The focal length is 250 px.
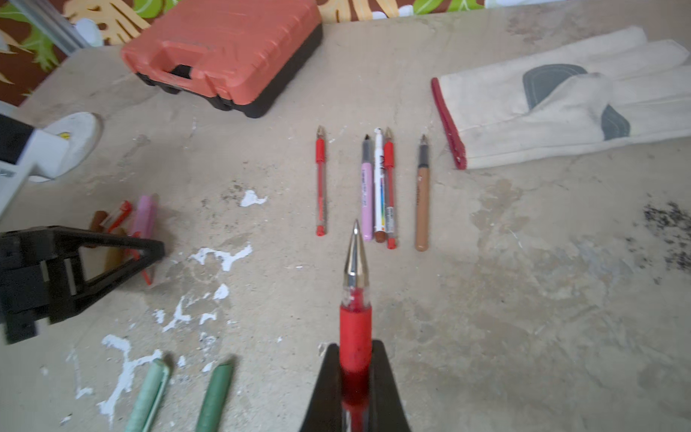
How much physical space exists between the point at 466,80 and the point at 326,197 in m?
0.210

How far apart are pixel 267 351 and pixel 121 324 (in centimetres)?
15.7

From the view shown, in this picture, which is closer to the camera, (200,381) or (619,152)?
(200,381)

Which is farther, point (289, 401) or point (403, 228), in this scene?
point (403, 228)

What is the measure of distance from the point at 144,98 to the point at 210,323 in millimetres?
393

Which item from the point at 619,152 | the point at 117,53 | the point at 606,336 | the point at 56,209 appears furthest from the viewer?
the point at 117,53

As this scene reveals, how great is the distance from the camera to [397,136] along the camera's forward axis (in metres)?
0.289

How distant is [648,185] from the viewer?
216mm

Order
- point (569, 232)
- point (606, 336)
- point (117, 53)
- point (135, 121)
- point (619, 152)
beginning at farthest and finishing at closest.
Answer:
point (117, 53), point (135, 121), point (619, 152), point (569, 232), point (606, 336)

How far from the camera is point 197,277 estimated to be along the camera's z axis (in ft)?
0.838

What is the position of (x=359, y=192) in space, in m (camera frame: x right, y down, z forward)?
(0.015, -0.023, 0.265)

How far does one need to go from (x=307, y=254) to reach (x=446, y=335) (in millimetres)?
135

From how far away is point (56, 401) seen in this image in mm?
228

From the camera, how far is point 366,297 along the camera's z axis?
0.256ft

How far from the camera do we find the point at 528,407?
168mm

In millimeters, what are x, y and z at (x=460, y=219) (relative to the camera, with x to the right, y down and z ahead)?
(106, 3, 232)

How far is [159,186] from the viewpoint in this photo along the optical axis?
0.323 metres

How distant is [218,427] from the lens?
195 millimetres

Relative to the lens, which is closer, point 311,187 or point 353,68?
point 311,187

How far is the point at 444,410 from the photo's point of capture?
17.5cm

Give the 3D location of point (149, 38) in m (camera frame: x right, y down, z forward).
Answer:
(-0.295, -0.250, 0.384)

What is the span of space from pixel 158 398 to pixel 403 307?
0.211 m

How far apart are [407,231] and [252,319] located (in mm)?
159
